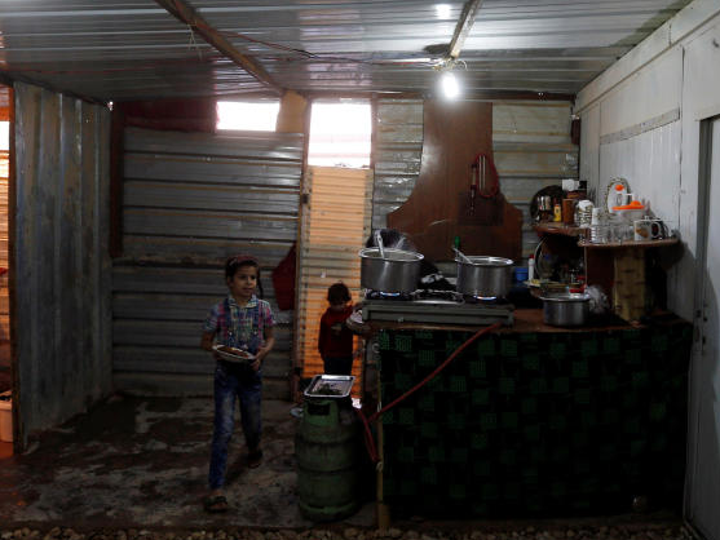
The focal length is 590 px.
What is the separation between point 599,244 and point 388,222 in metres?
3.16

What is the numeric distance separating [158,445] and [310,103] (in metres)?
4.34

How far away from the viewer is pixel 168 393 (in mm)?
7858

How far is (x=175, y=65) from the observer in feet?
18.4

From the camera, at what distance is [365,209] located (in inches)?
289

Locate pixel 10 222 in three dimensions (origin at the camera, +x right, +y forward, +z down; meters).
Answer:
(-3.47, 5.95, -0.48)

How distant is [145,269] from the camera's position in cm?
770

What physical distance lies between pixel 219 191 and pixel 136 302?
1.81 metres

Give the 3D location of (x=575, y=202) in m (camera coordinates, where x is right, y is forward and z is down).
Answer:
(2.36, 6.39, -0.75)

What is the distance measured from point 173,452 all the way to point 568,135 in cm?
568

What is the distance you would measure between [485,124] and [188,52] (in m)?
3.61

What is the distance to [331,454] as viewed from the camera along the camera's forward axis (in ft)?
15.0

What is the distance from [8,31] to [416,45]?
3.18 meters

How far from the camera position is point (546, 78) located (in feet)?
20.5

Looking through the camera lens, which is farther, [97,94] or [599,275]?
[97,94]

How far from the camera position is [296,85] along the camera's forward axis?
22.7 feet

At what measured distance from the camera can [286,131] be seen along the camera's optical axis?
744 centimetres

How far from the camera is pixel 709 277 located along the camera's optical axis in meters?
4.02

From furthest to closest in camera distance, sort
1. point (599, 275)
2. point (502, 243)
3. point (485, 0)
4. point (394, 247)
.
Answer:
point (502, 243)
point (394, 247)
point (599, 275)
point (485, 0)

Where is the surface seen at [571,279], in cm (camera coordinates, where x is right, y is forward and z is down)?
(226, 625, 10)

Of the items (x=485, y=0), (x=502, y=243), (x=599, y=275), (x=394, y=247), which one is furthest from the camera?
(x=502, y=243)

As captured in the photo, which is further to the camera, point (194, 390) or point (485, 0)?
point (194, 390)

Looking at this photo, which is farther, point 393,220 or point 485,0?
point 393,220
